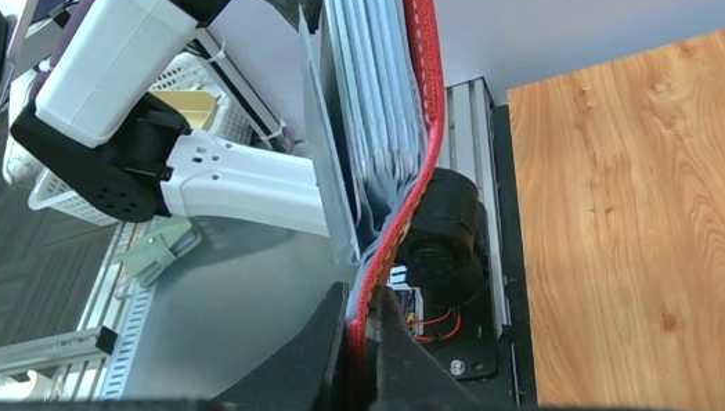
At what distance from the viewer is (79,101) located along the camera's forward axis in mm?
417

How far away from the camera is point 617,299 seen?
51.1 centimetres

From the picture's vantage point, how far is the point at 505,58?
0.745m

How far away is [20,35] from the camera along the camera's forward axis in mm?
494

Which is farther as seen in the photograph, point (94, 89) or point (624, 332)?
point (624, 332)

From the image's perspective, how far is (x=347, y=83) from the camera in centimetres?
12.7

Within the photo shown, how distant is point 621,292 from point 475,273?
0.130 meters

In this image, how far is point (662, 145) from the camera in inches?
23.16

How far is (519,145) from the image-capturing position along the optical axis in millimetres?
674

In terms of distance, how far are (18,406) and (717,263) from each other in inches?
22.01

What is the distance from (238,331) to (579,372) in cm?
38.2

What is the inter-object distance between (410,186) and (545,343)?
435 mm

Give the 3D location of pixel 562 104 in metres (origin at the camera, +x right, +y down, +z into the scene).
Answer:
(0.233, -0.117, 0.683)

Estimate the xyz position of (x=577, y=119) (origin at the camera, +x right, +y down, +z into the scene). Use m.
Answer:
(0.242, -0.096, 0.659)

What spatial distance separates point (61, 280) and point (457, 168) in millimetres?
2234

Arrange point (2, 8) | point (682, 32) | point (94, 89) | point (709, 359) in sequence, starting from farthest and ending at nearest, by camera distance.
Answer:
point (682, 32)
point (2, 8)
point (709, 359)
point (94, 89)

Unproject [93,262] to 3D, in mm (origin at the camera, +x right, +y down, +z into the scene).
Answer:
(-1081, 230, 2437)

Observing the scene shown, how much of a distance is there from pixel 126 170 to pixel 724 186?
0.519 meters

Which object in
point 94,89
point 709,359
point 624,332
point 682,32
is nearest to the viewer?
point 94,89

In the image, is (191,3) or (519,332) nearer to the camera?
(191,3)

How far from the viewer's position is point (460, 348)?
0.540m

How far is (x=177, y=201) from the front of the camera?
0.493 meters

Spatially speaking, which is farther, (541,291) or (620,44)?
(620,44)
